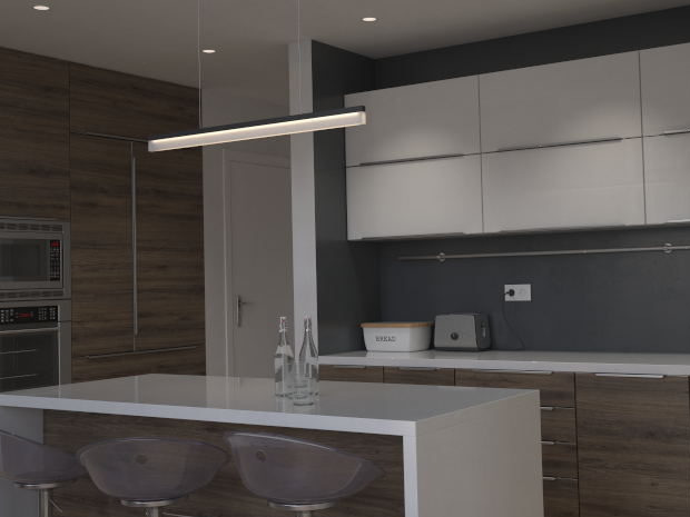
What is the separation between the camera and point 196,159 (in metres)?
6.35

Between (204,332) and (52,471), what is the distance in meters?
3.05

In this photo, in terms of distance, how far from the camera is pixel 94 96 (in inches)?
224

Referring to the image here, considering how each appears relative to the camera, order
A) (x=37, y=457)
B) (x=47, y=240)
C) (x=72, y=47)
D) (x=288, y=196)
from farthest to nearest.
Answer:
(x=47, y=240) > (x=288, y=196) > (x=72, y=47) > (x=37, y=457)

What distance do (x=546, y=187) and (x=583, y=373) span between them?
0.93 m

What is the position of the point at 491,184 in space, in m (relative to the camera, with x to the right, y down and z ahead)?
(0.72, -0.37, 4.83)

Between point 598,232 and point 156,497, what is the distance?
107 inches

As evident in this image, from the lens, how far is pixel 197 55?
546 cm

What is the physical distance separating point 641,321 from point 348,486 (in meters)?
2.51

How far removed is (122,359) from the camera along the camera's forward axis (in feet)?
19.1

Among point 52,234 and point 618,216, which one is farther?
point 52,234

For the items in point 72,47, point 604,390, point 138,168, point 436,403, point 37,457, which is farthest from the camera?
point 138,168

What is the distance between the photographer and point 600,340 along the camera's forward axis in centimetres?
484

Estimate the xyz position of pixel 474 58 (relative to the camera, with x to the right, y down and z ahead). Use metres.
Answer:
(0.70, -1.08, 5.25)

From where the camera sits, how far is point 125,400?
3.36 m

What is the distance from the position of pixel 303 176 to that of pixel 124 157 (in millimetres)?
1300

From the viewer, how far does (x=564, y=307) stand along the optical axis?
4945 mm

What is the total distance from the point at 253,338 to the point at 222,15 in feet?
8.82

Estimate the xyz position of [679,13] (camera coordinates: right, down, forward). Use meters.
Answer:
(1.60, -1.17, 4.61)

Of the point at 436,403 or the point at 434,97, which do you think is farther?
the point at 434,97

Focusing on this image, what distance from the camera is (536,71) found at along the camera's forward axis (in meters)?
4.69

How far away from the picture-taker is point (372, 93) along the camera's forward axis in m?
5.25

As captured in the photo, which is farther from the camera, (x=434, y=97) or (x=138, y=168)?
(x=138, y=168)
